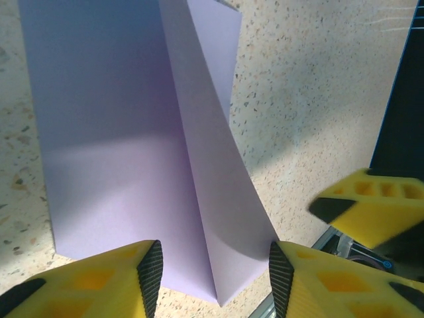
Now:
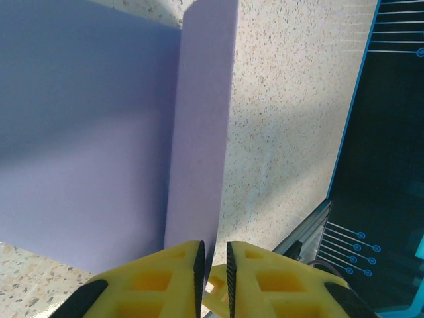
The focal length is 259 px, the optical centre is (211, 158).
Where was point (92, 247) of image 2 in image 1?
hidden
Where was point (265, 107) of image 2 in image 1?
[313, 97]
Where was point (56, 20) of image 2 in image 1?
[117, 10]
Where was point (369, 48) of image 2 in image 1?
[413, 25]
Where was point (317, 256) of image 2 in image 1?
[351, 248]
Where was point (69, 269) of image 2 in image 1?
hidden
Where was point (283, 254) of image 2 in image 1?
[321, 248]
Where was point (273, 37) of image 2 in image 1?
[324, 19]
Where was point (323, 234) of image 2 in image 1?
hidden
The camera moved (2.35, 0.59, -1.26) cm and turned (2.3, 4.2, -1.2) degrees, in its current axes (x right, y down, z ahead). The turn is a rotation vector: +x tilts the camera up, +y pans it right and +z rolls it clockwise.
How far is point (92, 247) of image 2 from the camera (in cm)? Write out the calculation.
In image 1: hidden, so can't triangulate
Depth ≈ 14.7 cm
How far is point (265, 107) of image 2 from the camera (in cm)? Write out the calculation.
In image 1: (313, 97)
Lens distortion: small
Without the rotation = (313, 97) rotated by (-2.3, -4.2, 1.2) degrees = (292, 111)
Parallax in x = 292 - 265 = 27 px
Pixels from centre = 292 - 211 = 81 px
Depth = (focal length · move right - pixels from centre · move ahead) / parallax = (259 · 2.35 - 81 · (-1.26)) / 27 = (608.65 - (-102.06)) / 27 = 710.71 / 27 = 26.3 cm
